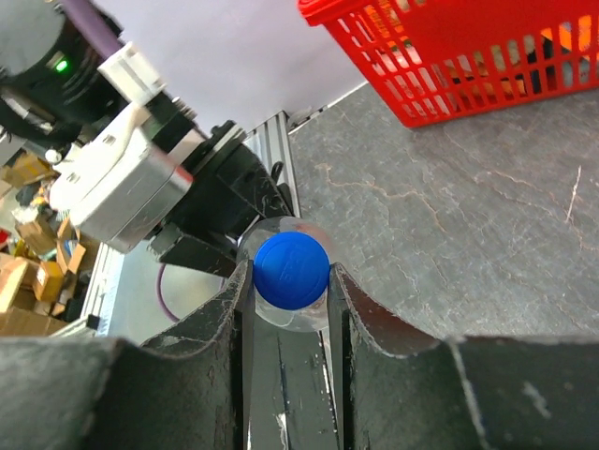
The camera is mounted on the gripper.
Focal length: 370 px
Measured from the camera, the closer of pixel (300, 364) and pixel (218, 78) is pixel (300, 364).
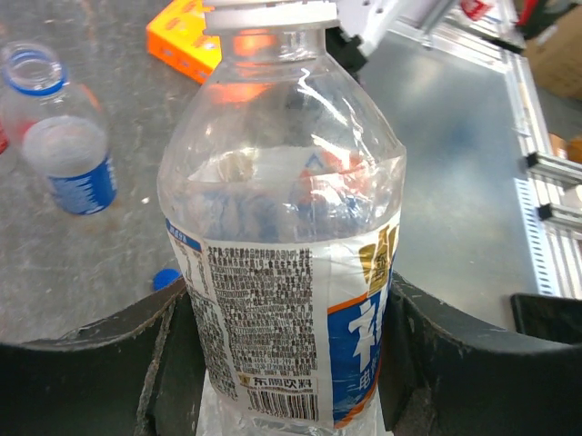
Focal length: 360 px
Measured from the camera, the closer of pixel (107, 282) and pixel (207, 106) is pixel (207, 106).
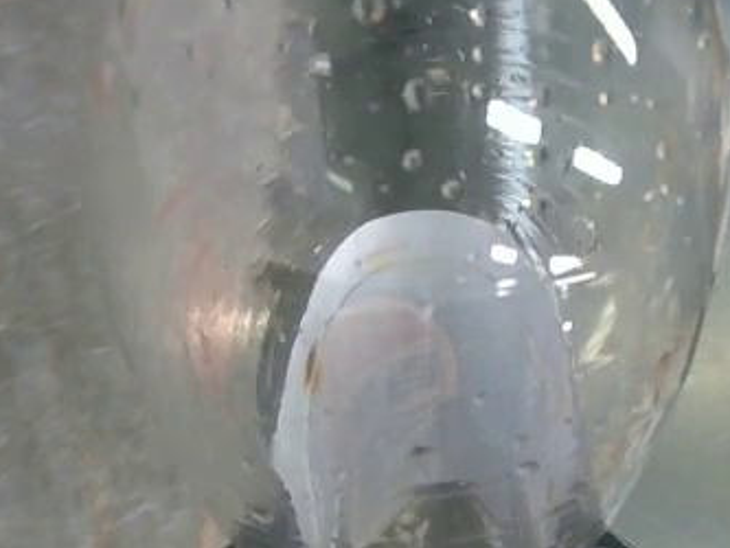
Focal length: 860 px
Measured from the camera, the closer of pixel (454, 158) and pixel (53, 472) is pixel (454, 158).
